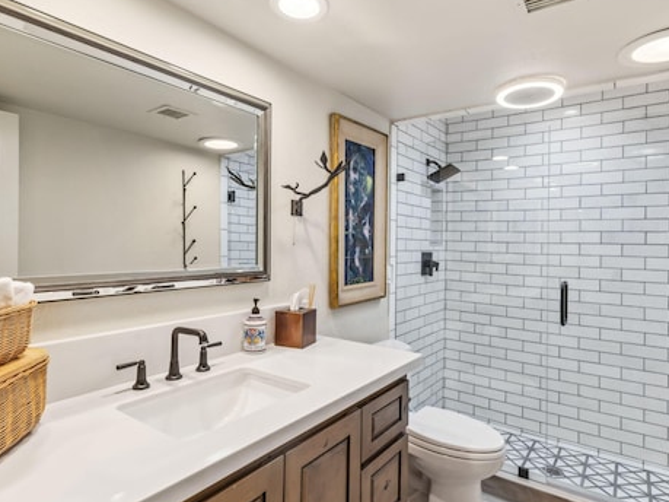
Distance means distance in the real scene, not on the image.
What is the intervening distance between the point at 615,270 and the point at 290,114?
232cm

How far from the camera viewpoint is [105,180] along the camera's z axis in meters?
1.27

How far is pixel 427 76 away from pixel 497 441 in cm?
176

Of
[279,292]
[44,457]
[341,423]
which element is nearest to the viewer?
[44,457]

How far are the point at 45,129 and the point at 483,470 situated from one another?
82.2 inches

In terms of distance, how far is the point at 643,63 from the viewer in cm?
176

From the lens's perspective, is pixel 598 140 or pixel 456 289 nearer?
pixel 598 140

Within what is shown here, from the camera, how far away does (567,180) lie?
284cm

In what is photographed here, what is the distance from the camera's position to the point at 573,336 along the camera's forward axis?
2848 mm

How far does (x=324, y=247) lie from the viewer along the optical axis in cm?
212

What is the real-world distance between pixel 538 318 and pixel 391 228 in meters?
1.30

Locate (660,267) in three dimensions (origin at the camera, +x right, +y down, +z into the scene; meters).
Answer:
(2.04, 0.10, 2.57)

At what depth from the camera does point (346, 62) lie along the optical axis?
1827 millimetres

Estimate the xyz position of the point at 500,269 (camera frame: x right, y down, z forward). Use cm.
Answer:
(125, 13, 311)

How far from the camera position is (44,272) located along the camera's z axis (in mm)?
1136

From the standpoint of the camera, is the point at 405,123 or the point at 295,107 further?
the point at 405,123

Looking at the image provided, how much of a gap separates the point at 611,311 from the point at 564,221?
66 centimetres

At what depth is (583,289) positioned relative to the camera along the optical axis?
9.24ft

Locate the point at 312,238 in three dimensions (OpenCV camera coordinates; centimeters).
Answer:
(-11, -6, 205)

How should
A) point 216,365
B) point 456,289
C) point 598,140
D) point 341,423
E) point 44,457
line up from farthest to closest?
1. point 456,289
2. point 598,140
3. point 216,365
4. point 341,423
5. point 44,457

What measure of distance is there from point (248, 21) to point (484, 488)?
104 inches

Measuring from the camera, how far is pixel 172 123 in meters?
1.45

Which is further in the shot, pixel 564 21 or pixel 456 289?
pixel 456 289
